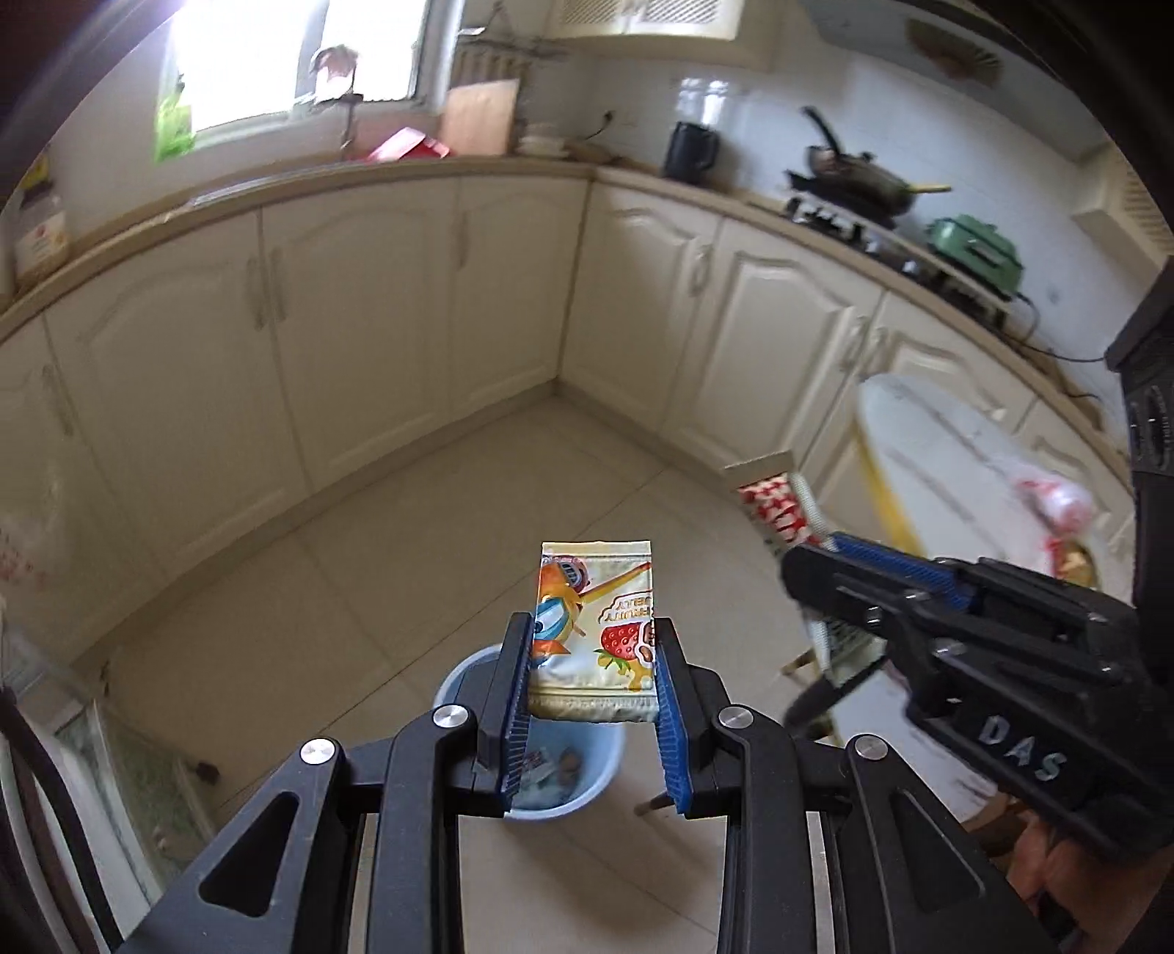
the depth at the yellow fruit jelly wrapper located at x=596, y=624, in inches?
4.8 inches.
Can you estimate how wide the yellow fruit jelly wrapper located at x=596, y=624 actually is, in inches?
1.2 inches.
